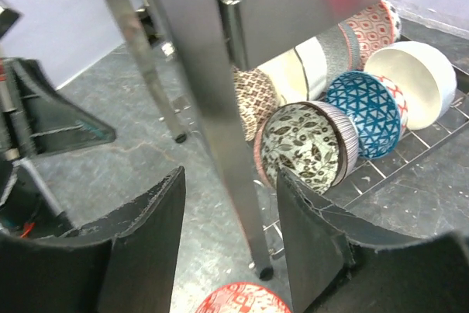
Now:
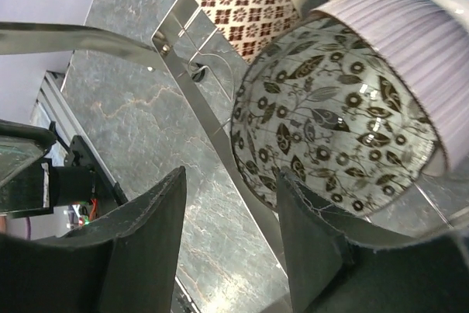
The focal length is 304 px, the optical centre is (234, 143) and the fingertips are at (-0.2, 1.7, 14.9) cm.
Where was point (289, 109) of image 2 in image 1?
[270, 149]
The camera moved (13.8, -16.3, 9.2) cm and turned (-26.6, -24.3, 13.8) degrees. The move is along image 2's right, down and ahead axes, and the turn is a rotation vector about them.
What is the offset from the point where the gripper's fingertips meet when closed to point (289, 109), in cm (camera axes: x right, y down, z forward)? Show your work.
Match in image 1: (270, 149)
Lens distortion: small
Corrected for the turn = (270, 149) rotated by (26.6, 24.3, -13.8) degrees = (413, -47)
Shift in y = -47 - 109 = -156 px
Pixels from centre = -47 - 143 = -190 px
Depth = (focal length × move down - pixels from centre × move ahead) / shift = (304 × (-16.3) - (-190) × 9.2) / (-156) = (-4955.2 - (-1748)) / (-156) = -3207.2 / (-156) = 20.6 cm
Right of the camera = (x - centre x) × depth / focal length = (289 - 234) × 20.6 / 304 = 3.7 cm
Down from the camera = (y - centre y) × depth / focal length = (109 - 143) × 20.6 / 304 = -2.3 cm
From the fingertips = (right, down, depth) - fingertips = (3.7, -2.3, 20.6) - (-0.2, 1.7, 14.9) = (3.9, -4.0, 5.7) cm
Would the fingertips close on that exact spot? no
